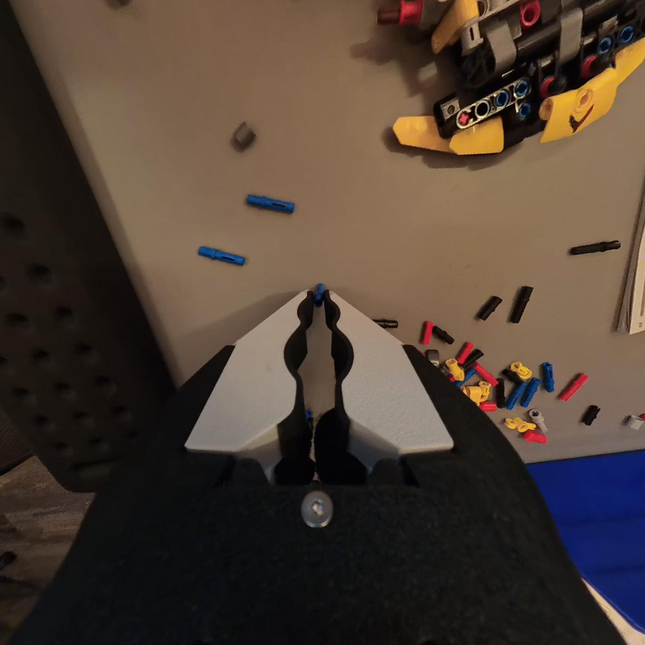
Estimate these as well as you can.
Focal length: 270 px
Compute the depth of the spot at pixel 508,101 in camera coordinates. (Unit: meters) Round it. 0.11 m
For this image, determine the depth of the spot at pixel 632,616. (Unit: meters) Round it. 0.13 m
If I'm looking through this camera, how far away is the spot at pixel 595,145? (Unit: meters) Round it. 0.14 m
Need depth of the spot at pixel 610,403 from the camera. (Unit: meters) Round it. 0.21 m
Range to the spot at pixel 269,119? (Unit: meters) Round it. 0.13 m
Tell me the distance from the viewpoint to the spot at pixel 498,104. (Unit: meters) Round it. 0.11 m
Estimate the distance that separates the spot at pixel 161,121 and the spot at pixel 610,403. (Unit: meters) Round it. 0.34 m
